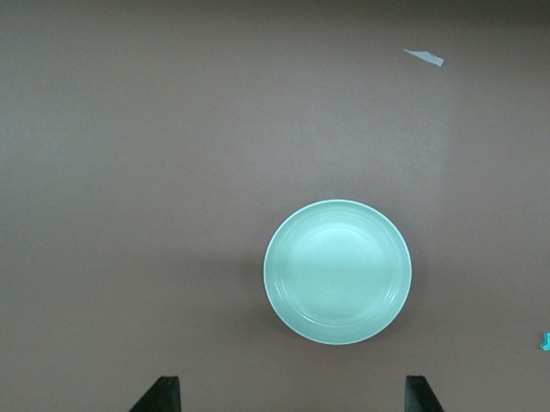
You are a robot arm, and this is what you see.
(1) Is the mint-green plate's width under 10 inches?
Solution: Yes
